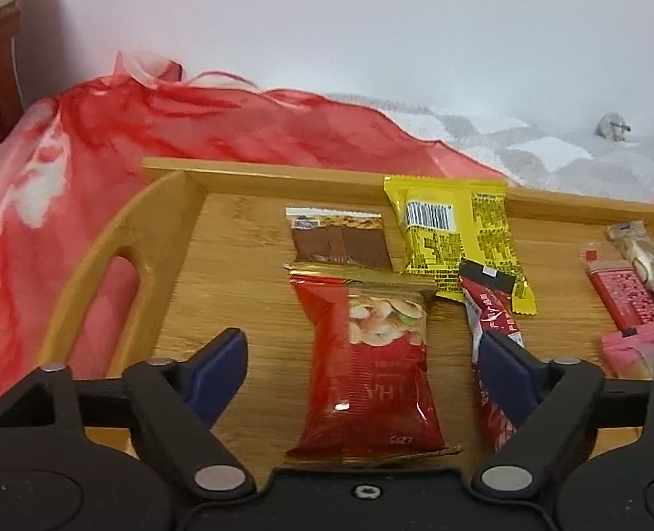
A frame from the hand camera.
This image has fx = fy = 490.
Given the surface at (33,122) and the surface at (78,68), the farther one from the lens is the surface at (78,68).
The straight-line distance between the surface at (52,385) and the surface at (66,38) is five hundred six millimetres.
The surface at (52,385) has a depth from the camera of eighty-eight millimetres.
The z-distance from the camera to the surface at (171,259) is two hundred forty-seven millimetres.
The camera sees the surface at (527,313) at a depth of two hundred thirty-five millimetres.
The camera depth at the surface at (66,38) is four hundred forty-six millimetres.
Taking depth into account, the surface at (33,122) and the surface at (78,68) are one hundred twenty-six millimetres apart.
The camera depth at the surface at (343,313) is one hundred eighty-eight millimetres.
